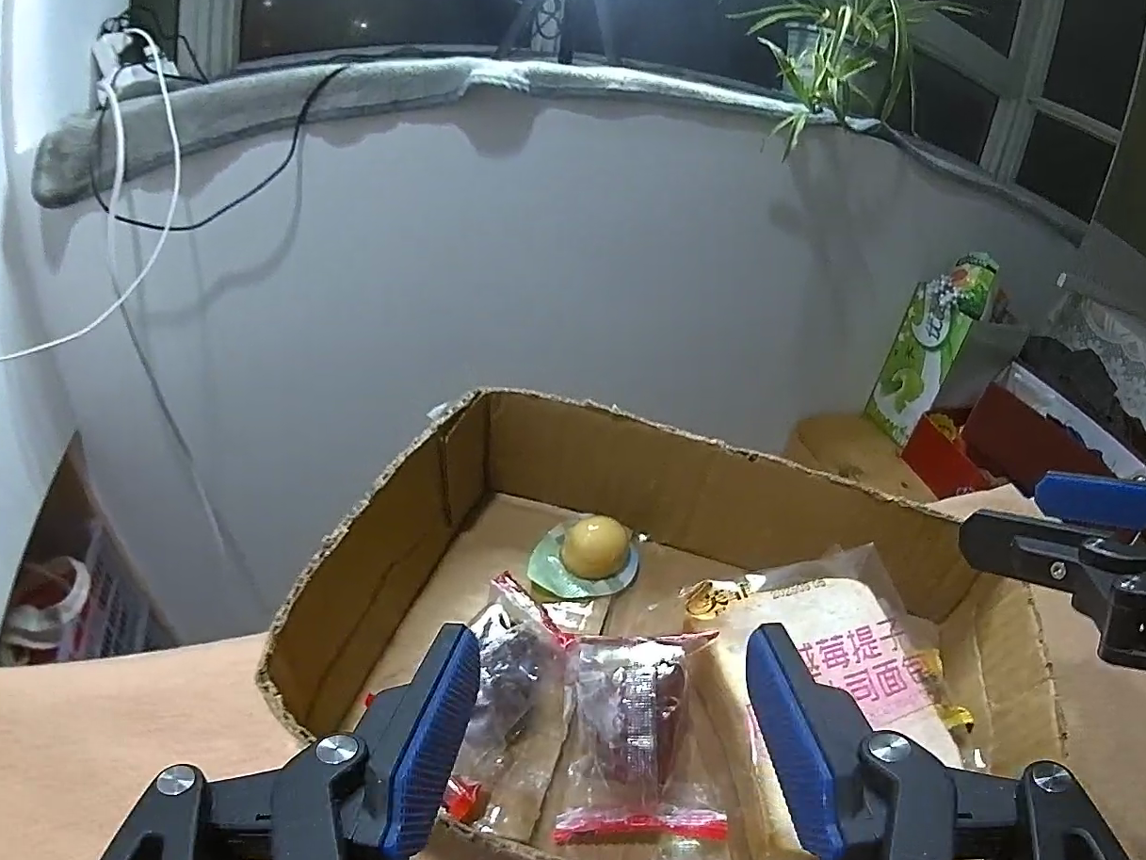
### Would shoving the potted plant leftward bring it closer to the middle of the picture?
yes

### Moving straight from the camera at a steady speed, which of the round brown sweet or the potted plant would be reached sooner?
the round brown sweet

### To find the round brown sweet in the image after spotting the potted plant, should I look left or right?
left

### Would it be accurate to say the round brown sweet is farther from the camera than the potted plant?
no

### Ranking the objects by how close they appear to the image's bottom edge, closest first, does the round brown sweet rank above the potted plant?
yes

